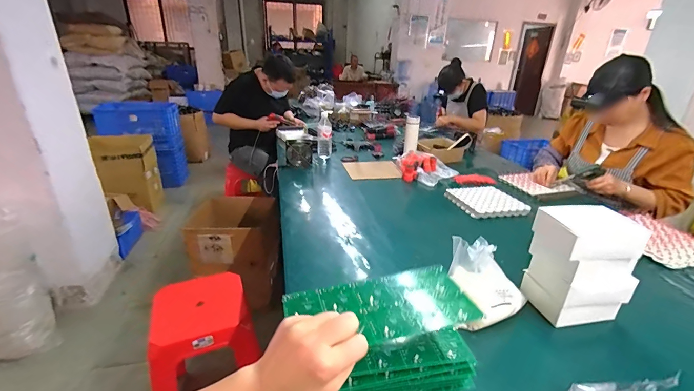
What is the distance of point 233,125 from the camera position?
7.107 ft

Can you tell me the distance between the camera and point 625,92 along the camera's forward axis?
1.249 metres

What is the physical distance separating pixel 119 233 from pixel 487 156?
263.4cm

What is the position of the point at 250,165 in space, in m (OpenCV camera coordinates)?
(-0.639, -0.195, 2.108)

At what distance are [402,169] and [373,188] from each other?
18.1cm

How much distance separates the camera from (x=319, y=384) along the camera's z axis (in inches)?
10.91

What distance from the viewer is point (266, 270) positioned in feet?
5.096

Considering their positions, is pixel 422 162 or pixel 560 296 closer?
pixel 560 296

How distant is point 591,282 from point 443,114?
233.9 cm

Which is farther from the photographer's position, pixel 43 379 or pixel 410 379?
pixel 43 379

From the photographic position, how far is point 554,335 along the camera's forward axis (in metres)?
0.665

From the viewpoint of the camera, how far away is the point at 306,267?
854 millimetres

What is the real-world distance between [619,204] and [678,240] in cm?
42.9

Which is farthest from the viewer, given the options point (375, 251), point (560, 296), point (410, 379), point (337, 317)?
point (375, 251)

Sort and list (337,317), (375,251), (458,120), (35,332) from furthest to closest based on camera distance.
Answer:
(458,120), (35,332), (375,251), (337,317)

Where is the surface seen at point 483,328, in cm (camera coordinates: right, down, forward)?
(27.4, 26.8, 64.2)

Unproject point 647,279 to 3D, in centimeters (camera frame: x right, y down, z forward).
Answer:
(79.0, 22.2, 83.7)

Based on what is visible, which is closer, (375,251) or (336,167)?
(375,251)

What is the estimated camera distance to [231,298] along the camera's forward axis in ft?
3.407

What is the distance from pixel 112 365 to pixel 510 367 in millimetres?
1662

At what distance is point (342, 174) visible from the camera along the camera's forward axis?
159.2cm

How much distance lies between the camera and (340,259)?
856 mm

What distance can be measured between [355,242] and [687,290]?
84.2 centimetres
